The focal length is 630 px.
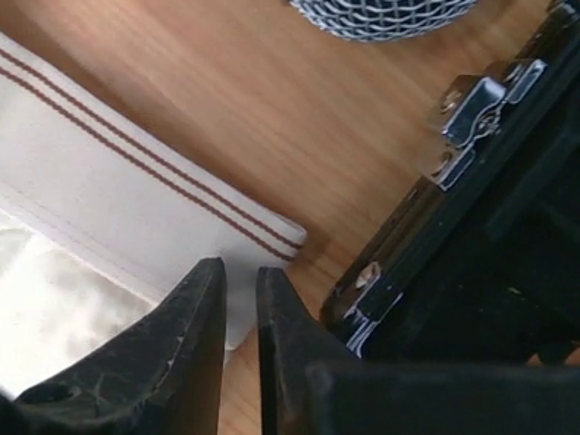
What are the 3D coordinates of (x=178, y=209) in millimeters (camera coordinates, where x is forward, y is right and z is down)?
(151, -27, -2)

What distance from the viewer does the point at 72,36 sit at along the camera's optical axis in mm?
149

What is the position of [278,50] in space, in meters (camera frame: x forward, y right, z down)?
(0.149, -0.003, -0.040)

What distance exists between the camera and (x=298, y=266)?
0.521 ft

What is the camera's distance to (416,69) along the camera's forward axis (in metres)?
0.149

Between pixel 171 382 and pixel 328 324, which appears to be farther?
pixel 328 324

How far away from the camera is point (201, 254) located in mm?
153

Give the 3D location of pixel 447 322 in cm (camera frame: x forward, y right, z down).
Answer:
(14.4, 3.5, 2.3)

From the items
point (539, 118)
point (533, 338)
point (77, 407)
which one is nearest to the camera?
point (77, 407)

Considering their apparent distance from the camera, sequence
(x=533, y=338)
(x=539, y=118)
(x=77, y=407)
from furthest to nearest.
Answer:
1. (x=533, y=338)
2. (x=539, y=118)
3. (x=77, y=407)

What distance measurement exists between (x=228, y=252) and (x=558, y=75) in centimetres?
8.2

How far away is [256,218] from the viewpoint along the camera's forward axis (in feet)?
0.499

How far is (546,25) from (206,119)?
3.05 inches

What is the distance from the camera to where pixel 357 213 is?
156 mm

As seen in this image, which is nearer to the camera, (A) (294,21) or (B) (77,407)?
(B) (77,407)

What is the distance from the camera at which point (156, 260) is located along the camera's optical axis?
0.501 ft

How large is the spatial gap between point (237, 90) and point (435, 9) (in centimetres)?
5.6

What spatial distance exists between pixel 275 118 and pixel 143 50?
0.036 meters

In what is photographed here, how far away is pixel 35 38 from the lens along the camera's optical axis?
0.150m

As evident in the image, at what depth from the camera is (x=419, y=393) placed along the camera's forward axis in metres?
0.034

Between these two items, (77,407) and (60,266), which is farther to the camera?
(60,266)
